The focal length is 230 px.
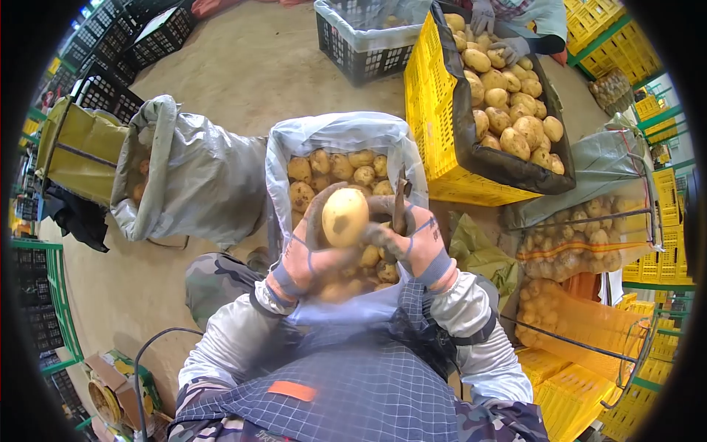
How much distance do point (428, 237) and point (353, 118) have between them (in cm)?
36.5

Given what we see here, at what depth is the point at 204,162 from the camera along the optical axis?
0.40 meters

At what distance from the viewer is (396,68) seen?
0.85m

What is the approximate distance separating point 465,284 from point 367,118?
0.42 m

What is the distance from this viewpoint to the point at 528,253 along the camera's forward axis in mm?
743

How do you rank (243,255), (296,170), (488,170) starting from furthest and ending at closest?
(243,255), (296,170), (488,170)

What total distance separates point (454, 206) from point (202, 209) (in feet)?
2.70

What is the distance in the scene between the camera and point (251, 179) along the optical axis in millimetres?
600

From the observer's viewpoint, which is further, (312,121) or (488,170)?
(312,121)

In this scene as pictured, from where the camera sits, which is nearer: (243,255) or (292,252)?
(292,252)

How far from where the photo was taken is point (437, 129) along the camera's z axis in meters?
0.56

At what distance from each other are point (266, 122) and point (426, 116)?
0.63 m

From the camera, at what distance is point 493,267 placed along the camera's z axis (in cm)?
65.9

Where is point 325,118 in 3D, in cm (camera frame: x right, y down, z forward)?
(-7.6, -25.4, 49.5)

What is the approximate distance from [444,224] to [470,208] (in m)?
0.15

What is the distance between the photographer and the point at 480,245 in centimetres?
69.7

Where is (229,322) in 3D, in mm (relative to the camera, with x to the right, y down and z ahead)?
(-187, 141, 271)

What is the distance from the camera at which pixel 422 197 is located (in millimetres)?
520

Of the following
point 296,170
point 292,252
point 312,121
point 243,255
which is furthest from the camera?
point 243,255

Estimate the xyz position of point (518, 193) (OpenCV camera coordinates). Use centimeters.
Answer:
(50.2, -10.0, 57.6)

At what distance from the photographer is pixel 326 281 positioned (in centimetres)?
64.5

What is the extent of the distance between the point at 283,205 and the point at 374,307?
1.042 ft
